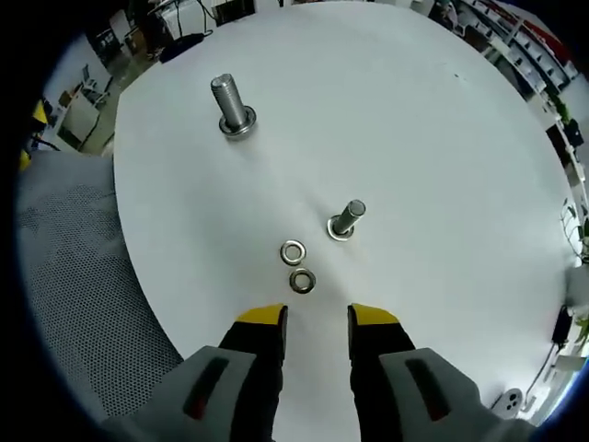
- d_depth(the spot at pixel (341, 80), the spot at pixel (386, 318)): 11cm
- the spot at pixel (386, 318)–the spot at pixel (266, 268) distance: 9cm
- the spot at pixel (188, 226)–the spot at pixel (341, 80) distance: 24cm
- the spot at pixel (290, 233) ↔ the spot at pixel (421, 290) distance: 12cm
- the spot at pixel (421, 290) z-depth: 14cm
